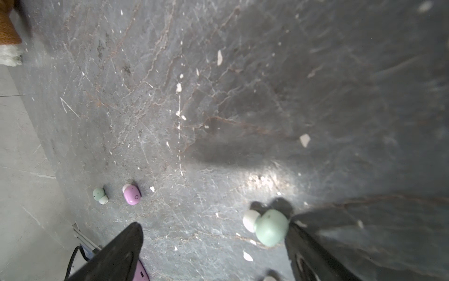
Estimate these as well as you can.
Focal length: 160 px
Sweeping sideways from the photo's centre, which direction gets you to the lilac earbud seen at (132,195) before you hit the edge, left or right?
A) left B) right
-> A)
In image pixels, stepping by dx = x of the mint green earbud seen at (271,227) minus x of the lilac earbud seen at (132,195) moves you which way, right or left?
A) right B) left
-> A)
